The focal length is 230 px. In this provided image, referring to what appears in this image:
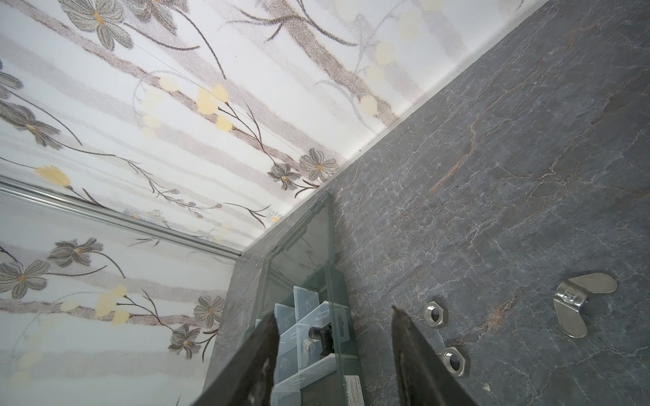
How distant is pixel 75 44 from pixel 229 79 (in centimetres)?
26.2

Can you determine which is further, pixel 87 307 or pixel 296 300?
pixel 87 307

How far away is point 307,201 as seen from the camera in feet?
2.11

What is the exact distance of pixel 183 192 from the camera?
703 mm

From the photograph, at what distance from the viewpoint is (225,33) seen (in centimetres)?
40.3

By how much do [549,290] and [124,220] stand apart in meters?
1.06

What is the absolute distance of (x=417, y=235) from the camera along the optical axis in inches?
13.02

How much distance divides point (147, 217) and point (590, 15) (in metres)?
1.12

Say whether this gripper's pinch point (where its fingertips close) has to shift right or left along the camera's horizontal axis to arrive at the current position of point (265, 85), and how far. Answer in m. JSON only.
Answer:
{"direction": "left", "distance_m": 0.138}

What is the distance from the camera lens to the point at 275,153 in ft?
1.95

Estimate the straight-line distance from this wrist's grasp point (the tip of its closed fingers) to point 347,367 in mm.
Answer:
253

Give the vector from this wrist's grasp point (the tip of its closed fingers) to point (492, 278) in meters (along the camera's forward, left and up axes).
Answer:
(0.147, -0.168, -0.032)

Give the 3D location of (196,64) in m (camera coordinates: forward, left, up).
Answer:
(0.439, 0.264, 0.235)

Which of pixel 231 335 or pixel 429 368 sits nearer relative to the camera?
pixel 429 368

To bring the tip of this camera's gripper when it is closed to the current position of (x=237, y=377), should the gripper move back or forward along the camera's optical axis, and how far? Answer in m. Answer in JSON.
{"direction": "back", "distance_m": 0.033}

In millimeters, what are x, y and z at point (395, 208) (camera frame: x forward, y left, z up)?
(383, -103, -21)

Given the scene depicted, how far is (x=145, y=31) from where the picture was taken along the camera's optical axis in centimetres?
40.0

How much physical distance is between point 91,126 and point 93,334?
0.53 m

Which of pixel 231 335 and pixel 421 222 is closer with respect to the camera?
pixel 421 222

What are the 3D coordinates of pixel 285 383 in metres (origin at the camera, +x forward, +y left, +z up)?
(0.347, 0.073, -0.268)

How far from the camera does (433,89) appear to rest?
0.44 meters

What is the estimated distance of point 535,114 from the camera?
0.27 m

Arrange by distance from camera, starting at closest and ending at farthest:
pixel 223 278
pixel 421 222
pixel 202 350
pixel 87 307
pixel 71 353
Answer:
pixel 421 222, pixel 71 353, pixel 87 307, pixel 202 350, pixel 223 278

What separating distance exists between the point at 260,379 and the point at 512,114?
1.205 ft

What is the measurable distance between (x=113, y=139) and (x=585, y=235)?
855mm

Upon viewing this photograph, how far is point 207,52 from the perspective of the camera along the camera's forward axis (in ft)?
1.40

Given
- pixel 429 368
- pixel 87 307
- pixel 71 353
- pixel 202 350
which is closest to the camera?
pixel 429 368
